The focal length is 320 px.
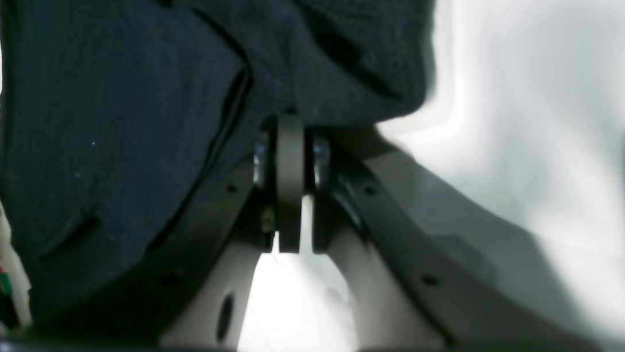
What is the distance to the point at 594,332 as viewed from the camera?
0.09 metres

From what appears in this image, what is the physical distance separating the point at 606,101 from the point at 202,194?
156mm

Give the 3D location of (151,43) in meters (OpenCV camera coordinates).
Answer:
(-0.086, -0.071, 0.163)

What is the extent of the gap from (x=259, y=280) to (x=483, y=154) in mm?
121

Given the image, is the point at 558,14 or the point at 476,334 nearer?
the point at 476,334

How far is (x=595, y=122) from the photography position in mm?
76

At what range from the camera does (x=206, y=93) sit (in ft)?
0.47

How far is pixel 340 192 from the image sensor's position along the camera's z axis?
8.6cm

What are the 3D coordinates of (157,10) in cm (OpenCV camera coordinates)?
(-7.9, -8.4, 15.4)

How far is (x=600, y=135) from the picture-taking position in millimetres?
76

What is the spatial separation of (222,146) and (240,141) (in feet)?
0.04

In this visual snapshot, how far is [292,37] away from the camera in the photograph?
11.2 cm

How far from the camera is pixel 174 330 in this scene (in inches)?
1.83

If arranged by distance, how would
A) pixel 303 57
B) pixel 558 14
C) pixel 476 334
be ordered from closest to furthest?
pixel 476 334
pixel 558 14
pixel 303 57

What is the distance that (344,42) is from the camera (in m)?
0.10

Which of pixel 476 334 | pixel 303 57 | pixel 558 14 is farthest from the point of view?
pixel 303 57

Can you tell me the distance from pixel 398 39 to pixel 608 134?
0.188 ft

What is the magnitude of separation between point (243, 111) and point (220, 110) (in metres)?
0.01

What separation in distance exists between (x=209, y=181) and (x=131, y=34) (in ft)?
0.33

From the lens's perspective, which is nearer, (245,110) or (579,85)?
(579,85)

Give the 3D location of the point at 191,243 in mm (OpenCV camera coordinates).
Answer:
(-26, 14, 65)

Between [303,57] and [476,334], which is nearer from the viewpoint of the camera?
[476,334]

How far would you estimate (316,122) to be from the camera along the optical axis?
0.11 meters
